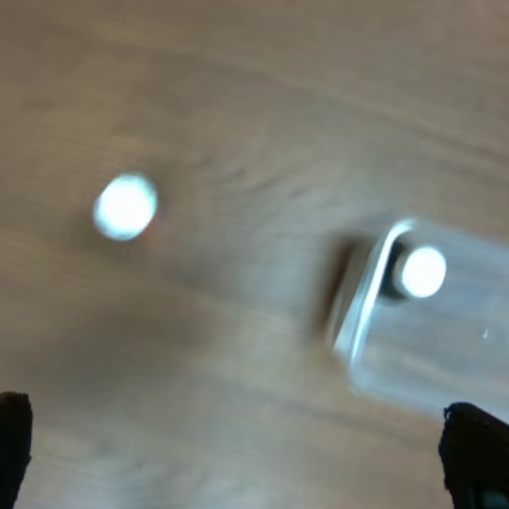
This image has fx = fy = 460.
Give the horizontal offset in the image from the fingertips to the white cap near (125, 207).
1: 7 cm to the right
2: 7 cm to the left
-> 2
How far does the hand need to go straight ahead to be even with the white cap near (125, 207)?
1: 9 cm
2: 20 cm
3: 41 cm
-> 2
